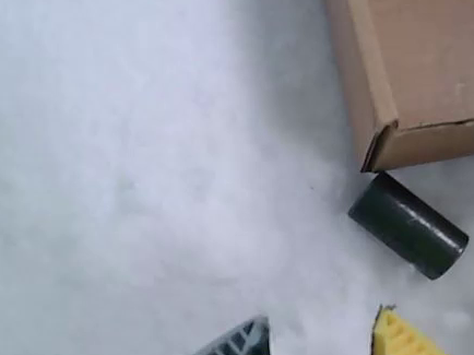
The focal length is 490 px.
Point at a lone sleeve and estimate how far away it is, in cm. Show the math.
Position in the image: (407, 226)
Edge pixels: (364, 191), (454, 262)
Apparent span = sqrt((454 - 364)^2 + (262 - 191)^2) = 115 px
Actual span ≈ 3.6 cm
Depth = focal length * actual span / apparent span = 490 * 3.6 / 115 = 15.3 cm
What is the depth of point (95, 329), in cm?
16.9
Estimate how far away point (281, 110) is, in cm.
17.8
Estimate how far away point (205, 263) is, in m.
0.17
